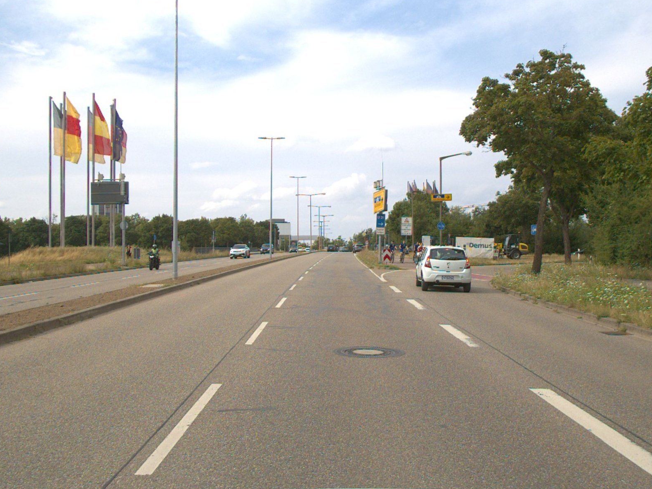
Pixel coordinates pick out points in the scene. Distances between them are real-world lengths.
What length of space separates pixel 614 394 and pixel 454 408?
1952 mm

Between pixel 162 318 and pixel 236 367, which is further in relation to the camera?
pixel 162 318

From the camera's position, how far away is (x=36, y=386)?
23.5 feet

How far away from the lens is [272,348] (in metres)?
9.98

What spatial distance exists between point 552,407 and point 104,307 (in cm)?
1072

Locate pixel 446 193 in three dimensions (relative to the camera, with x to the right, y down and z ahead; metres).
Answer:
(9.29, -3.71, 51.21)

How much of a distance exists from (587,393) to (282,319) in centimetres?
788

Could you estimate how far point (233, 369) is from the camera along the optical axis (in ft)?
27.0

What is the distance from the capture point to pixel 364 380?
24.9ft

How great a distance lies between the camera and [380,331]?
39.2 ft

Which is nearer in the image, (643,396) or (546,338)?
(643,396)

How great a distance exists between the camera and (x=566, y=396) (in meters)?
6.87

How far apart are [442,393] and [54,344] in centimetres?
632

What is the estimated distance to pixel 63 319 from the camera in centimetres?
1229

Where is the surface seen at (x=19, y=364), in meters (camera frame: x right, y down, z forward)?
(-3.84, 1.43, 8.42)

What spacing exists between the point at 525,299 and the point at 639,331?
305 inches

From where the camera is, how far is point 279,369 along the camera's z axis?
8419mm

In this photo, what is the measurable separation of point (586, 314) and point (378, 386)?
9277mm

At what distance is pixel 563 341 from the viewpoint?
35.6 ft

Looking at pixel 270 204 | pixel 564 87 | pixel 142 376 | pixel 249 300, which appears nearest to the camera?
pixel 142 376

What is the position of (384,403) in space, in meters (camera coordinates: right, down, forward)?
(0.57, 1.47, 6.48)

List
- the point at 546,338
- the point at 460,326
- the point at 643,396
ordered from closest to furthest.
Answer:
the point at 643,396, the point at 546,338, the point at 460,326
